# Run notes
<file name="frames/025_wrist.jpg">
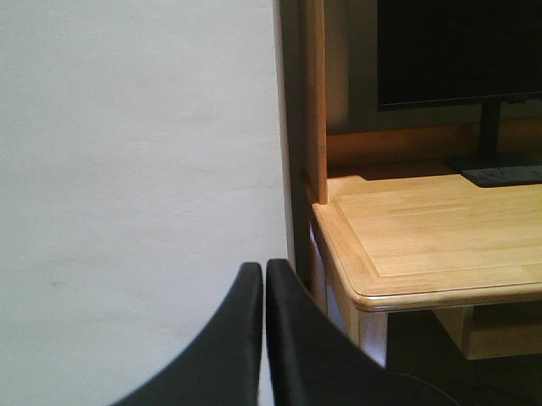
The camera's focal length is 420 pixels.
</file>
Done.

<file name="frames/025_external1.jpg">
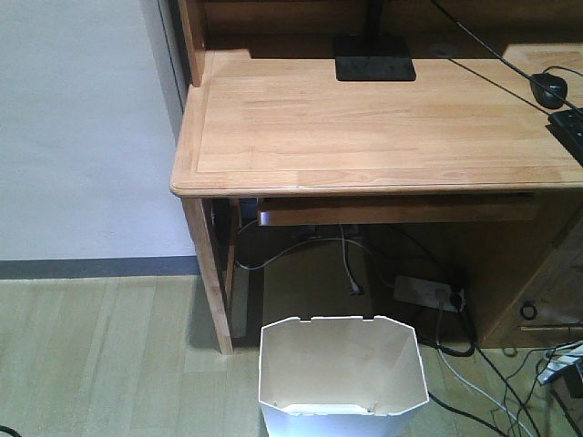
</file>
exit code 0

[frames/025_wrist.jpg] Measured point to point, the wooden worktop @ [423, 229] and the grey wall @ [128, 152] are 51 cm apart.
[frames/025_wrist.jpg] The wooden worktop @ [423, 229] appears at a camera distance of 65 cm.
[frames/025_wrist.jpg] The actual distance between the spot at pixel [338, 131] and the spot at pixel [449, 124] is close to 25 cm.
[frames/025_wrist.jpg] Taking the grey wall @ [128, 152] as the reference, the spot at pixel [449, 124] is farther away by 24 cm.
